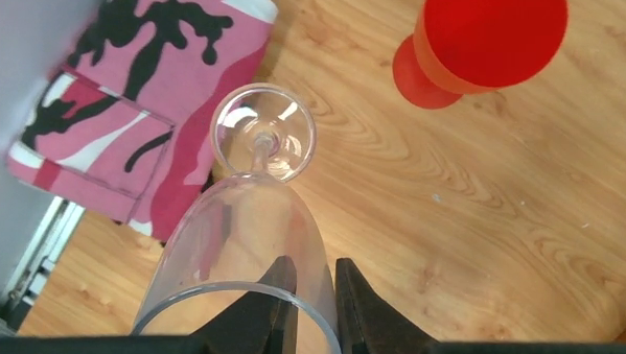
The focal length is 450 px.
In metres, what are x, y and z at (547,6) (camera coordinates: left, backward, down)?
(-0.141, -0.275, -0.102)

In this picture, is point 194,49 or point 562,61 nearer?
point 194,49

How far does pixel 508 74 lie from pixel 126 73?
0.29m

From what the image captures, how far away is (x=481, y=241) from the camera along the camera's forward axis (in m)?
0.43

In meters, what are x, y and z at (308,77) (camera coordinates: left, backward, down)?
(0.004, -0.435, -0.093)

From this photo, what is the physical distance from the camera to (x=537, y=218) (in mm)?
427

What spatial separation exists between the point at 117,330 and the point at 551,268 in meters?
0.43

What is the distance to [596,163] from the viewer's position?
423mm

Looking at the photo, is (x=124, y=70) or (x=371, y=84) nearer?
(x=124, y=70)

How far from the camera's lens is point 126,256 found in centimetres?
44.7

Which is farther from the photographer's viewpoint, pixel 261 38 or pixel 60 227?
pixel 60 227

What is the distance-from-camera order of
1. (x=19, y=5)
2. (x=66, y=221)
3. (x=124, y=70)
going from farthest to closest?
(x=66, y=221)
(x=124, y=70)
(x=19, y=5)

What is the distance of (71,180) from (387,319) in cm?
36.2

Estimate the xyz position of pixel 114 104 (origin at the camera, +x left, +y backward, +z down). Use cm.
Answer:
(16.2, -37.3, -5.8)

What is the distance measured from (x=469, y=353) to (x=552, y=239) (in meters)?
0.45

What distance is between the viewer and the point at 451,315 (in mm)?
432

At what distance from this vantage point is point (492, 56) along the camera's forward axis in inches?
12.66

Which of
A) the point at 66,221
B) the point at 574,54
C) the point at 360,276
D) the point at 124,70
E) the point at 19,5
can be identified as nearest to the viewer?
the point at 360,276

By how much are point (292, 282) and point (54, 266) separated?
1.485 feet

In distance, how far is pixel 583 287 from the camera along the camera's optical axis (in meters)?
0.42

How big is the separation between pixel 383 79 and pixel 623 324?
0.33 metres

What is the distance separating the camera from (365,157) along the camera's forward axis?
434 mm

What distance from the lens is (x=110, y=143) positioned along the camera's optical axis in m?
0.38
